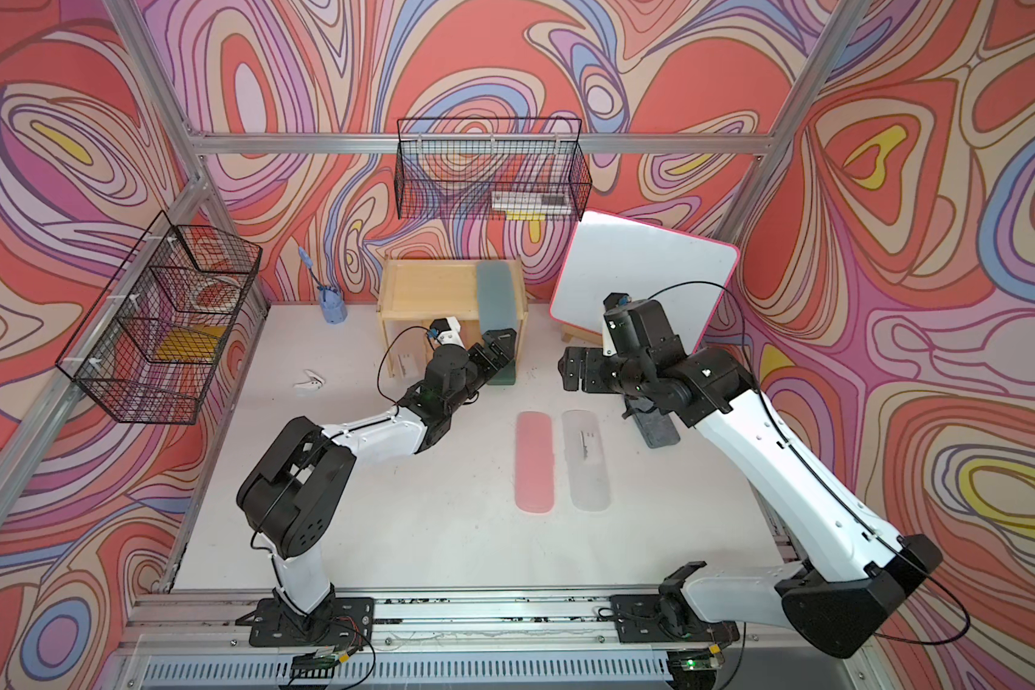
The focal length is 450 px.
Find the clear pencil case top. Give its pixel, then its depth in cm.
(587, 470), 92.4 cm
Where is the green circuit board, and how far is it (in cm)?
(321, 662), 71.4 cm
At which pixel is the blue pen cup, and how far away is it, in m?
(333, 300), 1.130 m
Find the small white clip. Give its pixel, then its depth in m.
(315, 382), 1.044 m
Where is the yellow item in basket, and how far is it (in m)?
(192, 345), 0.732 m
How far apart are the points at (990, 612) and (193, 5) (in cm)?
144.3
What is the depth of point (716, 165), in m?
0.977
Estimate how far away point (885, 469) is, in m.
0.691
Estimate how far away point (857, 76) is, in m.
0.745
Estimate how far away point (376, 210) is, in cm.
105.5
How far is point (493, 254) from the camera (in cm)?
116.1
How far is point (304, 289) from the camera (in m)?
1.233
